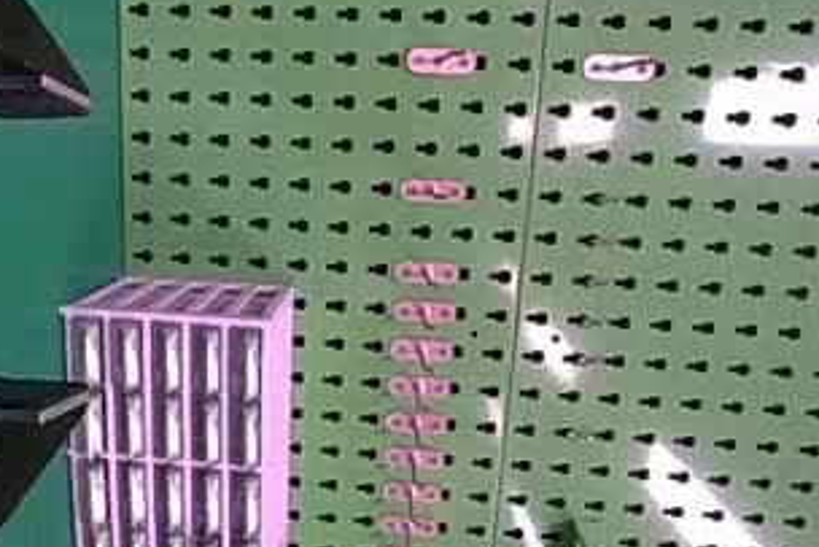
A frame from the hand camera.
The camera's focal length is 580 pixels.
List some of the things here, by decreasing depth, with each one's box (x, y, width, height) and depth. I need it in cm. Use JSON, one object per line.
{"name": "pink pegboard hook", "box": [380, 515, 59, 24], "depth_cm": 77.3}
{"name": "pink pegboard hook", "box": [383, 482, 59, 22], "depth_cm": 76.6}
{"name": "pink pegboard hook", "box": [385, 447, 65, 25], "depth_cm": 75.7}
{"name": "pink pegboard hook", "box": [385, 412, 68, 25], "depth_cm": 74.9}
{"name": "pink pegboard hook", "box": [388, 375, 65, 26], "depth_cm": 73.9}
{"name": "pink pegboard hook", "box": [391, 337, 64, 27], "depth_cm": 72.8}
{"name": "pink pegboard hook", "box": [393, 299, 65, 30], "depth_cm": 72.3}
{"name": "pink pegboard hook", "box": [393, 261, 68, 25], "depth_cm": 71.4}
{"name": "pink pegboard hook", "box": [399, 178, 70, 27], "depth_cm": 69.7}
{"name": "pink pegboard hook", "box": [407, 49, 78, 26], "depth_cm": 66.9}
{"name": "pink pegboard hook", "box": [585, 54, 80, 30], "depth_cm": 65.5}

